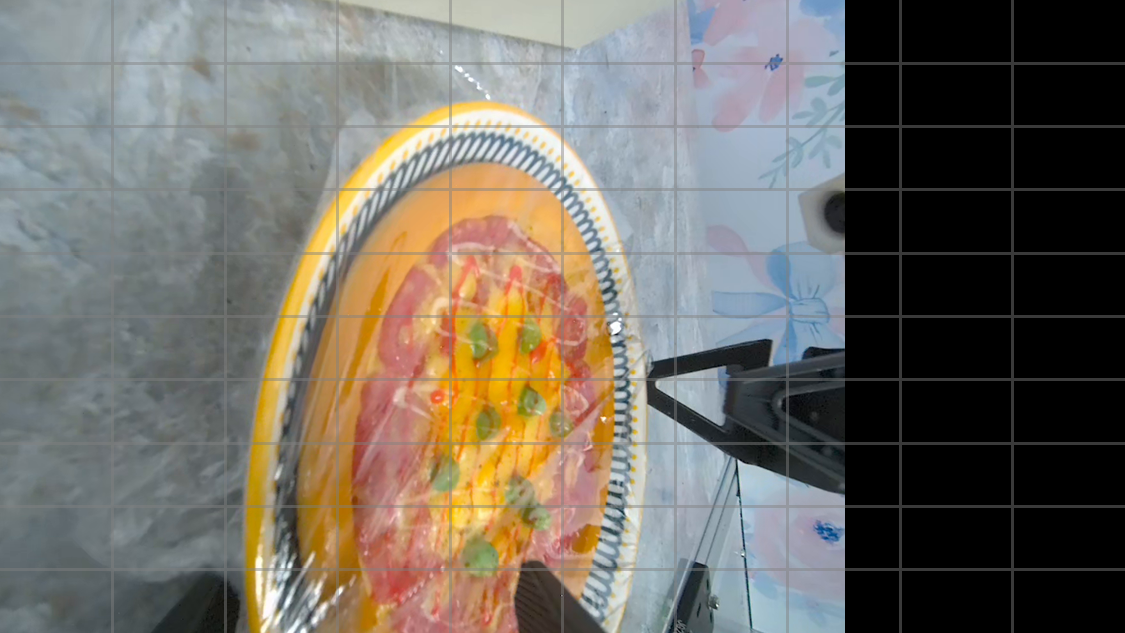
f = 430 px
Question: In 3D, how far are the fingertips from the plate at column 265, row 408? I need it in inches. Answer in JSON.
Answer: {"result_in": 2}

